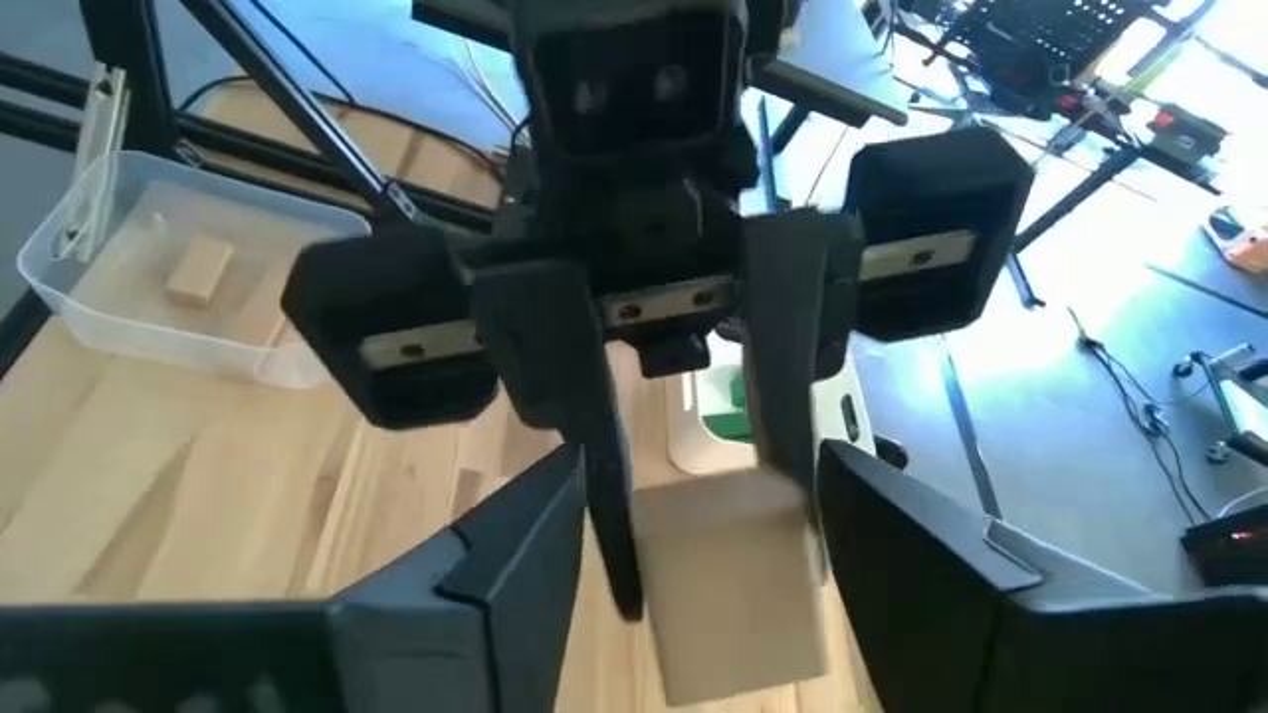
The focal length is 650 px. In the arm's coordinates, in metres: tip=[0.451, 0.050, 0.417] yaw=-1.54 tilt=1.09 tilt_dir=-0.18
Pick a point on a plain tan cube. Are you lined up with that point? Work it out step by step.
Plain tan cube: at (724, 537)
Where the gripper would land if lowered vertically: (672, 502)
Error right in the image ~ 0.008 m
Error up in the image ~ -0.007 m
Image right, in the arm's axes = (cos(yaw), sin(yaw)) = (cos(-1.54), sin(-1.54)) = (0.031, -1.000)
Image up, in the arm's axes = (-sin(yaw), cos(yaw)) = (1.000, 0.031)
Move = error right * image right + error up * image up = 0.008 * (0.031, -1.000) + (-0.007) * (1.000, 0.031) = (-0.007, -0.008) m
Goal = tip + move = (0.451, 0.050) + (-0.007, -0.008) = (0.444, 0.042) m
Length of the move = sqrt((-0.007)**2 + (-0.008)**2) = 0.011 m
Lined up (within 0.02 m)? 0.011 < 0.02, so yes
